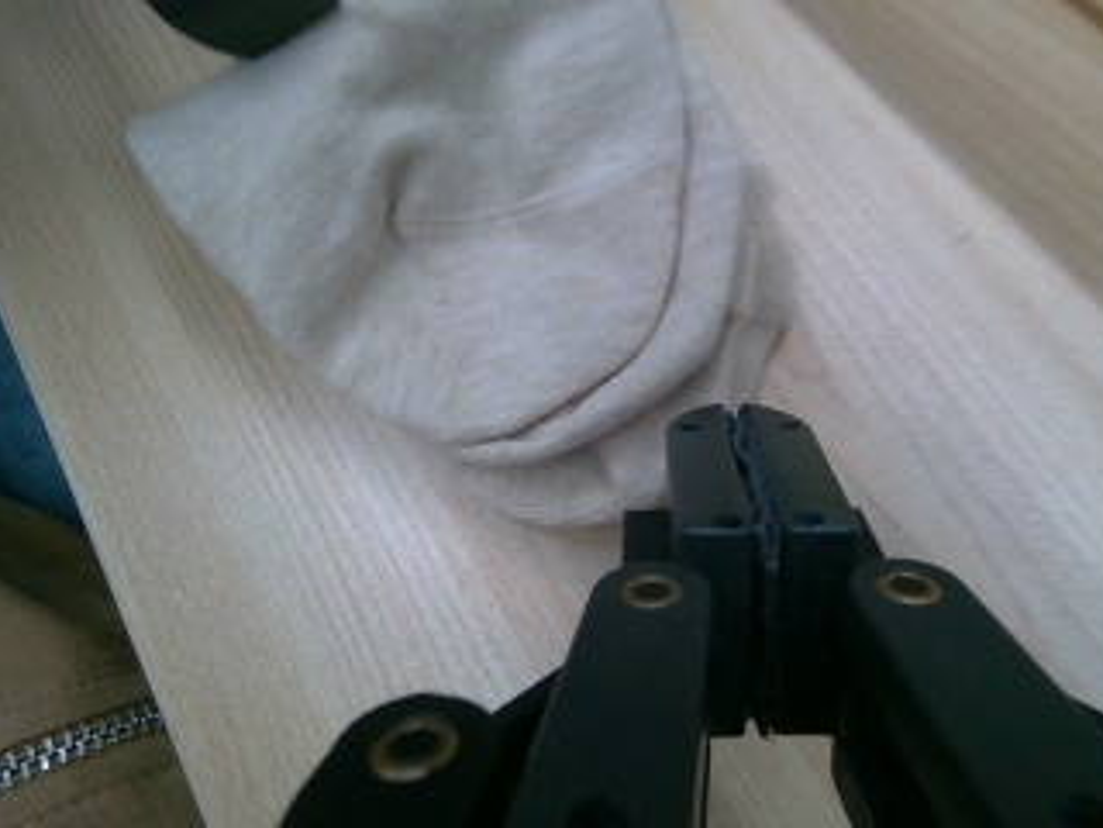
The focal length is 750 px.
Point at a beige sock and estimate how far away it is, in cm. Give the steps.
Location: (453, 181)
Edges: (300, 362), (723, 122)
Size in pixels = sqrt((723 - 300)**2 + (362 - 122)**2) = 486 px
Actual size ~ 7.9 cm
Depth = focal length * actual size / size in pixels = 750 * 7.9 / 486 = 12.2 cm
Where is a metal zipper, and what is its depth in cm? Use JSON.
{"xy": [32, 760], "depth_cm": 14.6}
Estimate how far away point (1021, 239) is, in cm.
13.7
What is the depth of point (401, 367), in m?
0.121
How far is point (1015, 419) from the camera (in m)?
0.127
